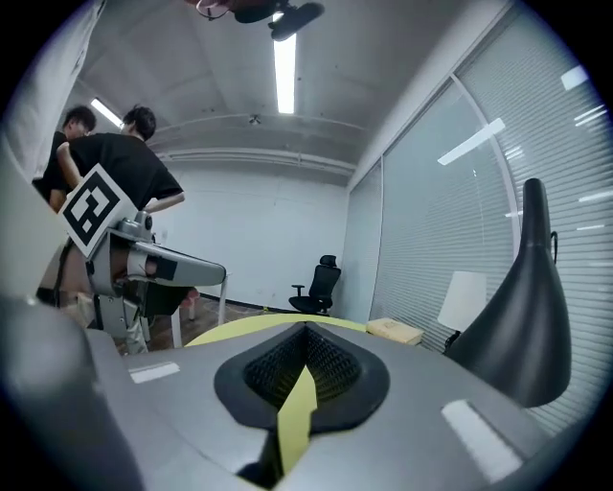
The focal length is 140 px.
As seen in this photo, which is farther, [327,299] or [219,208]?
[219,208]

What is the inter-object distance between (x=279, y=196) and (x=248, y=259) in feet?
4.29

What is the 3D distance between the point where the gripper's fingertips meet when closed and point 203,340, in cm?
54.8

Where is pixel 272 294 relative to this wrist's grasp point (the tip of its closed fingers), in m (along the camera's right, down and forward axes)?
(-0.604, 0.813, 2.404)

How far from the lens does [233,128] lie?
2.15m

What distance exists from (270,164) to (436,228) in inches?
115.48

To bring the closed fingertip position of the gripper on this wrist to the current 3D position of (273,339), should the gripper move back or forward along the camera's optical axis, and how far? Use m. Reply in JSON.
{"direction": "back", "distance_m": 0.027}

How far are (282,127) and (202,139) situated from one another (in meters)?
1.93

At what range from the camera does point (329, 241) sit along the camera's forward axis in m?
2.58

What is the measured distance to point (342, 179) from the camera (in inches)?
106.53

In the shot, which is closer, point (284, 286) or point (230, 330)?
point (230, 330)

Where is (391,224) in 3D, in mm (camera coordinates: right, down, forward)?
(759, -198, 1178)

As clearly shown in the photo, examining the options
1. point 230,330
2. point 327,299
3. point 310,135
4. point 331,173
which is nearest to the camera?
point 230,330

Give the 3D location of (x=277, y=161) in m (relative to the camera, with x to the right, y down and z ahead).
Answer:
(-0.504, -1.485, 2.276)

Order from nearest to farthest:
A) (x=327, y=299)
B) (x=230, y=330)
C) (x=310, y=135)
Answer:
1. (x=230, y=330)
2. (x=327, y=299)
3. (x=310, y=135)

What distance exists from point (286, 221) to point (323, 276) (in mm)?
1178

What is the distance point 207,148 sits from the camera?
2031mm

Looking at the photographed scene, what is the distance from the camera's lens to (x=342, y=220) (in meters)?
2.62

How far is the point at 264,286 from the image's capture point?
8.243ft

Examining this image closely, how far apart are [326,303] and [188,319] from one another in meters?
1.96

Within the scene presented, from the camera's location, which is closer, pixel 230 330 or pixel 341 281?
pixel 230 330

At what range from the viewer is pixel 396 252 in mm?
1066

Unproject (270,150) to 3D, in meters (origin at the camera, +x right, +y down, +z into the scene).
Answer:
(-0.593, -1.610, 2.106)

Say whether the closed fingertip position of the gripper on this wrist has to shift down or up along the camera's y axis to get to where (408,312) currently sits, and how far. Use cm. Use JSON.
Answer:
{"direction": "down", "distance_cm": 38.3}

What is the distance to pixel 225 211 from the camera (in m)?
2.55

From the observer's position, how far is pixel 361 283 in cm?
156.8

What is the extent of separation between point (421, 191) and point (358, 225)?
1.11 meters
